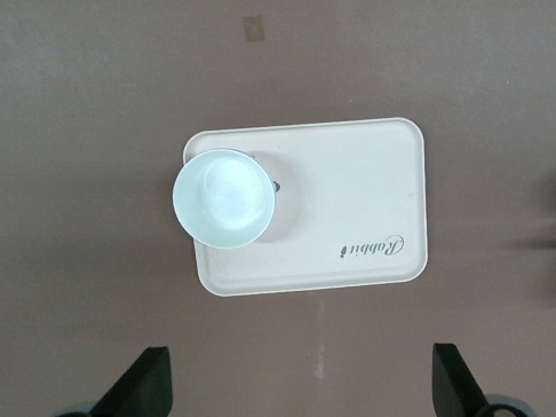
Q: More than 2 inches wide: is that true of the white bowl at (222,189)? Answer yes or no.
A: yes
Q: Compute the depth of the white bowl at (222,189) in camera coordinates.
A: 22.0 inches
